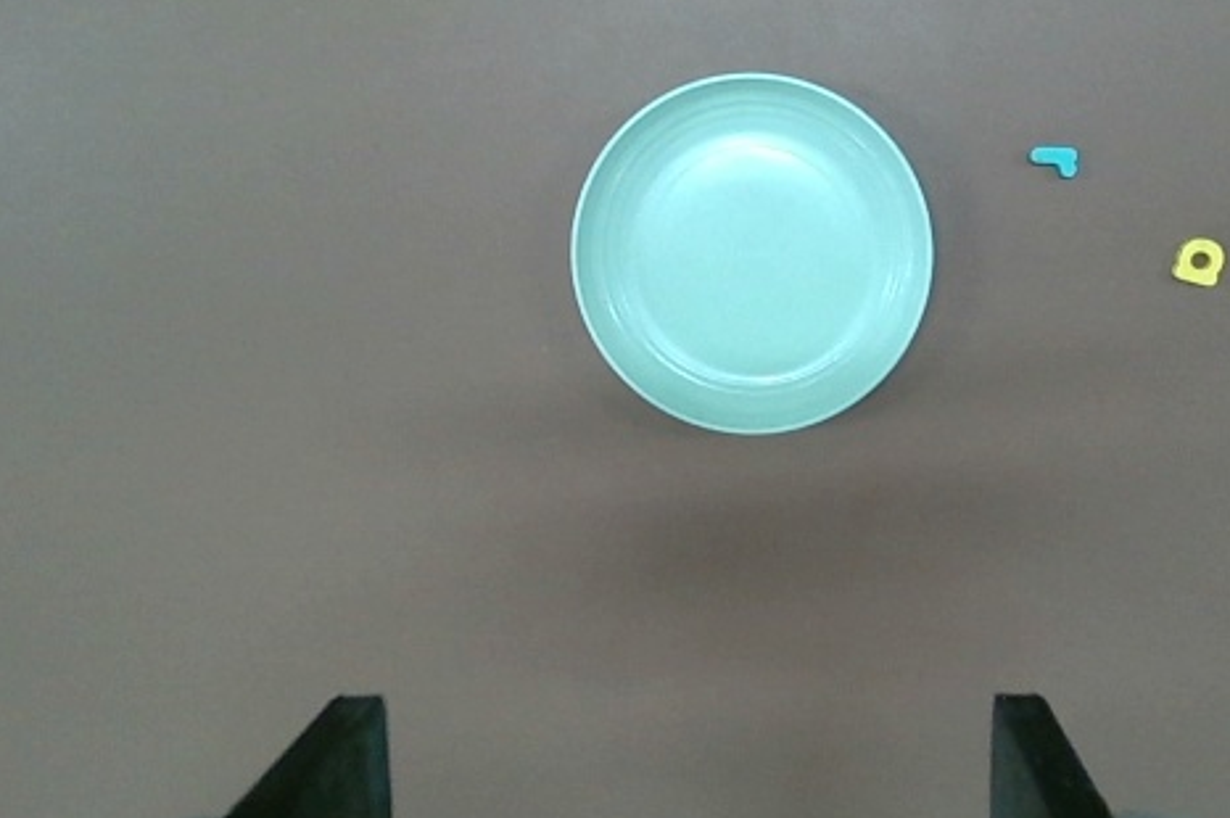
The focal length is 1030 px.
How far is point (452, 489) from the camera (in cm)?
61.3
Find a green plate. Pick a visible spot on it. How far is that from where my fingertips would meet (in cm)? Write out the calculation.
Where the fingertips would meet: pixel (693, 717), depth ≈ 16.4 cm
Green plate: pixel (753, 251), depth ≈ 57.5 cm
Forward = object depth - fingertip depth = 57.5 - 16.4 = 41.1 cm
Right of the fingertips ≈ 0.8 cm
Down from the fingertips ≈ -10.7 cm
Total distance = √(forward² + right² + down²) = √(41.1² + 0.8² + (-10.7)²) = 42.5 cm
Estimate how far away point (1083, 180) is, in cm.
56.8
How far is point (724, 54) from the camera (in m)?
0.563
